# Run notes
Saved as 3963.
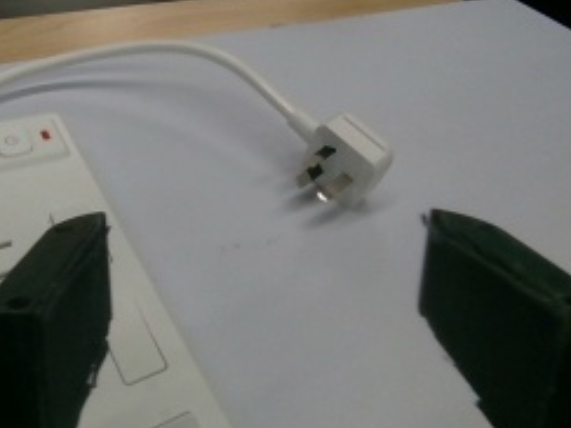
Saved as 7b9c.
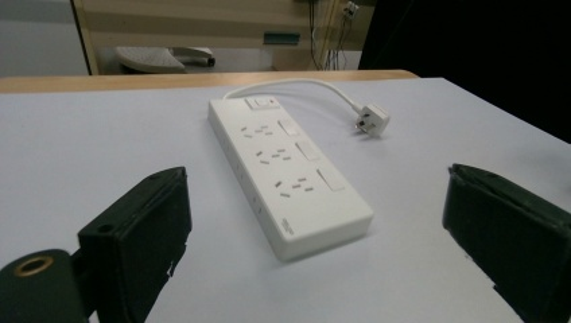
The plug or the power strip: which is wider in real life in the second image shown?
The power strip.
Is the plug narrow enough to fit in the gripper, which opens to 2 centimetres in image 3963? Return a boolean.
False
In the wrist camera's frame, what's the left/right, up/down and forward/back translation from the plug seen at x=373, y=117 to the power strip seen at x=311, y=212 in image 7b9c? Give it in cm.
9.3 centimetres left, 9.6 centimetres down, 14.5 centimetres back.
